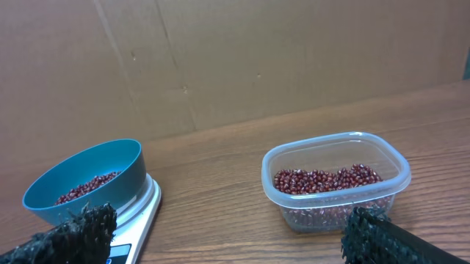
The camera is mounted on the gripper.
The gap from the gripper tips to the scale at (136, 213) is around 0.31 m.
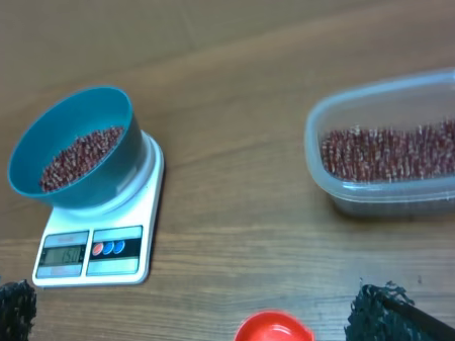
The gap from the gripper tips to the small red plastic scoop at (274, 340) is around 0.20 m.
